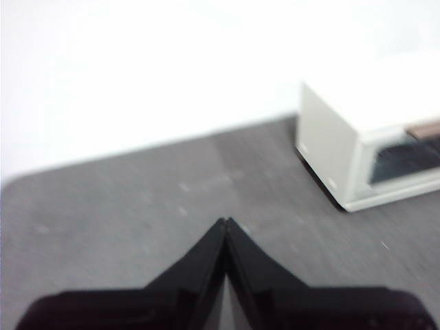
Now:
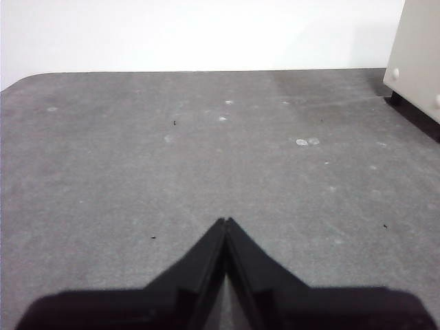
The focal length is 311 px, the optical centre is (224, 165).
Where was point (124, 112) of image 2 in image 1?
[103, 219]
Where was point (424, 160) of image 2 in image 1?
[326, 232]
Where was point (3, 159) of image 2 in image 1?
[25, 300]
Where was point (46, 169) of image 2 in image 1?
hidden
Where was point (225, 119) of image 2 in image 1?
[184, 211]
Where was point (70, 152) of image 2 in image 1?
[74, 280]
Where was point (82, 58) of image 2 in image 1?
[48, 158]
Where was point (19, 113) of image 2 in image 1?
[15, 239]
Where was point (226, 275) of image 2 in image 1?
on the gripper
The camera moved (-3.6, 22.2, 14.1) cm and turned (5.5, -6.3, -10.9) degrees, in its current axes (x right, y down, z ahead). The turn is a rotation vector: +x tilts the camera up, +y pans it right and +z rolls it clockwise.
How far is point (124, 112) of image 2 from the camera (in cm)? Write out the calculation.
Same point in image 1: (103, 219)
Lens distortion: small
With the camera's turn undone = (103, 219) rotated by (-5.5, 6.3, 10.9) degrees = (128, 227)
Disparity in y = 227 - 112 = 115 px
Pixels from centre = 227 - 165 = 62 px
Depth = (focal length * move down - pixels from centre * move ahead) / disparity = (311 * 22.2 - 62 * 14.1) / 115 = (6904.2 - 874.2) / 115 = 6030 / 115 = 52.4 cm
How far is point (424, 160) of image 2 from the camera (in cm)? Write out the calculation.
Same point in image 1: (326, 232)
Lens distortion: small
With the camera's turn undone = (326, 232) rotated by (-5.5, 6.3, 10.9) degrees = (350, 290)
Disparity in y = 290 - 160 = 130 px
Pixels from centre = 290 - 165 = 125 px
Depth = (focal length * move down - pixels from centre * move ahead) / disparity = (311 * 22.2 - 125 * 14.1) / 130 = (6904.2 - 1762.5) / 130 = 5141.7 / 130 = 39.6 cm
